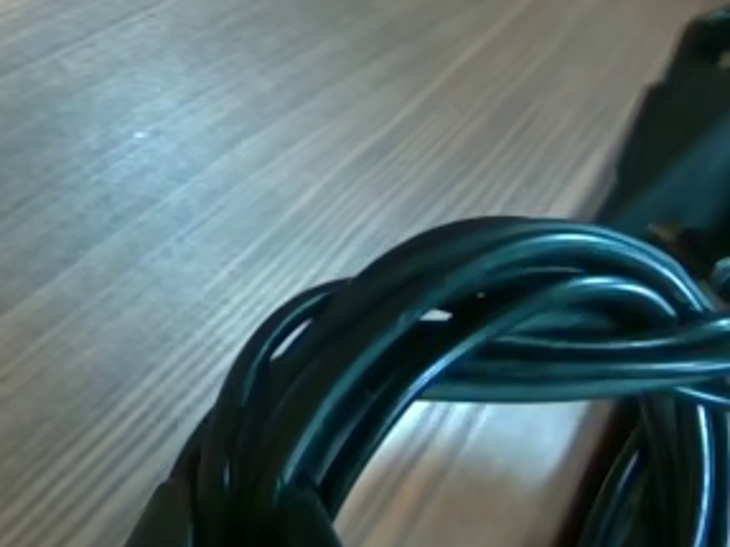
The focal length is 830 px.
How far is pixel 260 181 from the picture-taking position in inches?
13.18

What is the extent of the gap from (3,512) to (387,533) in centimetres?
17.4

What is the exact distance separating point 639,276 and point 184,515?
0.249ft

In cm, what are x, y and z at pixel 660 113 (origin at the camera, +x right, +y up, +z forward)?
(6.3, 3.5, 18.9)

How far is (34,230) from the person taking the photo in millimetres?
258

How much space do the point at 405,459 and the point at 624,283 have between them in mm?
265

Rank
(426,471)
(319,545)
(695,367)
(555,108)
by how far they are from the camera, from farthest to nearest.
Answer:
1. (555,108)
2. (426,471)
3. (695,367)
4. (319,545)

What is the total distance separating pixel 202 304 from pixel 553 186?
272mm

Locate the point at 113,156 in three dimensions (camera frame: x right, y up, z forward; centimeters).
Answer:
(-9.0, 4.2, 28.4)

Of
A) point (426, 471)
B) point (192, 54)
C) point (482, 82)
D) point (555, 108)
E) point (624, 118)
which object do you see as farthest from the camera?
point (624, 118)

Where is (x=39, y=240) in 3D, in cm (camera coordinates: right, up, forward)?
(-10.7, 1.1, 25.8)

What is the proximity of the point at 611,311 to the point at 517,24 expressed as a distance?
41.9 centimetres

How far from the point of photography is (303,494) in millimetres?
89

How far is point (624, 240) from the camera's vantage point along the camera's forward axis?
12.5 centimetres

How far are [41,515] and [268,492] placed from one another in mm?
185

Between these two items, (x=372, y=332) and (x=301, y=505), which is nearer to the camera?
(x=301, y=505)

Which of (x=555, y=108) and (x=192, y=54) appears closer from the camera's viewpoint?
(x=192, y=54)

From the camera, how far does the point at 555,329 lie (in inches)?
4.73

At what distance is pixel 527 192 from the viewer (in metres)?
0.486

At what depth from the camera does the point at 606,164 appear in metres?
0.562

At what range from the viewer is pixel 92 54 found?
0.929 feet

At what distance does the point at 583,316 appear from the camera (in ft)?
0.400

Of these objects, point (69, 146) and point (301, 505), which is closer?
point (301, 505)
